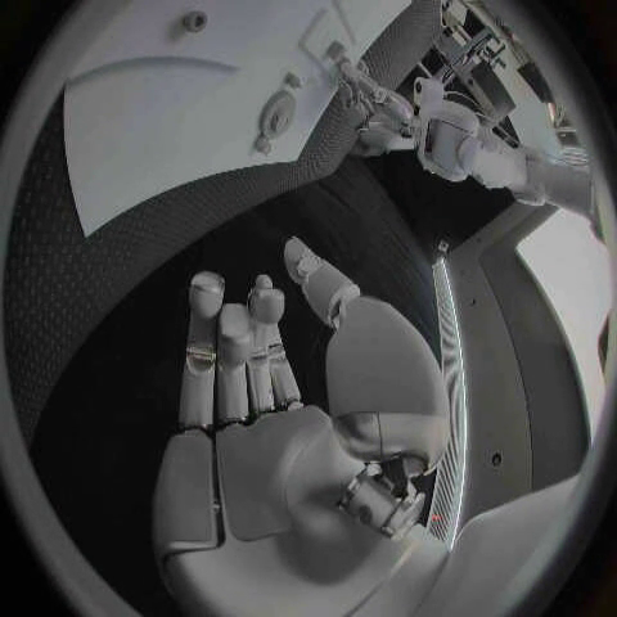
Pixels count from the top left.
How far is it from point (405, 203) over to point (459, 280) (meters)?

1.38m.

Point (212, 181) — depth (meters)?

0.19m.

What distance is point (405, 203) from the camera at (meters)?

2.39m.

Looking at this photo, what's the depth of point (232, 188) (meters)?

0.24m.

